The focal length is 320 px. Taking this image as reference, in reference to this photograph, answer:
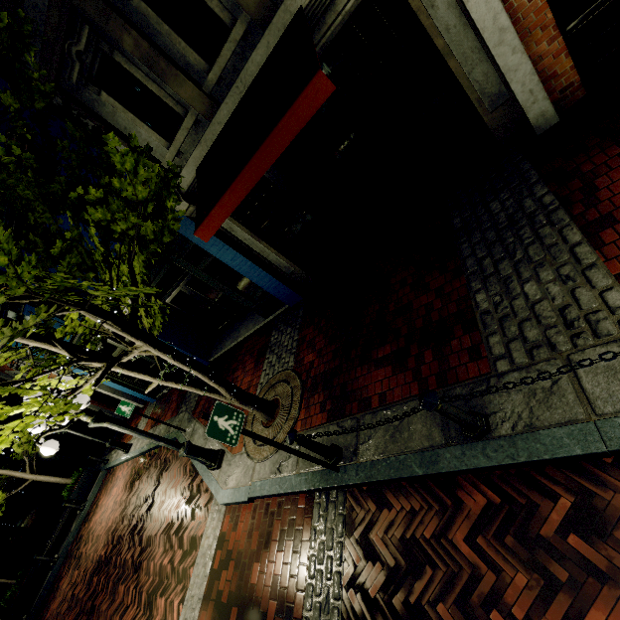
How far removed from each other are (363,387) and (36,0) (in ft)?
23.9

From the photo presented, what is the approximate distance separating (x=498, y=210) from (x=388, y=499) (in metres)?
4.13

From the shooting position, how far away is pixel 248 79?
15.5ft

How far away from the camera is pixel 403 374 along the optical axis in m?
4.32

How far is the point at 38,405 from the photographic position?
3.82 metres

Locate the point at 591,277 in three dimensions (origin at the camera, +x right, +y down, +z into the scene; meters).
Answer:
(2.78, -0.32, 3.13)

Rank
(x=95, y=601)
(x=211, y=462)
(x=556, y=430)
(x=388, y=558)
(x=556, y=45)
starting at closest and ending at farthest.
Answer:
(x=556, y=430)
(x=388, y=558)
(x=556, y=45)
(x=211, y=462)
(x=95, y=601)

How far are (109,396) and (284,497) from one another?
50.1ft

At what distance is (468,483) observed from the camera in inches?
124

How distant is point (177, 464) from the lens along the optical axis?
29.4ft

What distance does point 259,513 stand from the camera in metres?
5.24

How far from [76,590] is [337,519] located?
36.8ft

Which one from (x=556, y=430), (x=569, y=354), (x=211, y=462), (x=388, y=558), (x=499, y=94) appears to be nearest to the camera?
(x=556, y=430)

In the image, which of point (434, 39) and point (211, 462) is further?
point (211, 462)

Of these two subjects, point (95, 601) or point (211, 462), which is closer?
point (211, 462)

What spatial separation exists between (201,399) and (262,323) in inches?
127

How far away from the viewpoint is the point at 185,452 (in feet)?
21.1

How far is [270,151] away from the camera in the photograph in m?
4.02

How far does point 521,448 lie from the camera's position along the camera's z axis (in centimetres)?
282

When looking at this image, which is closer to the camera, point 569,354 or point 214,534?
point 569,354

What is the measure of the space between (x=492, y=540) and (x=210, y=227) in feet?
16.7

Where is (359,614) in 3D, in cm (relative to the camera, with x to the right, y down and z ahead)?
(51, 315, 328)

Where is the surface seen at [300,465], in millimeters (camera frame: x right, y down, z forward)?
(-147, 2398, 4898)
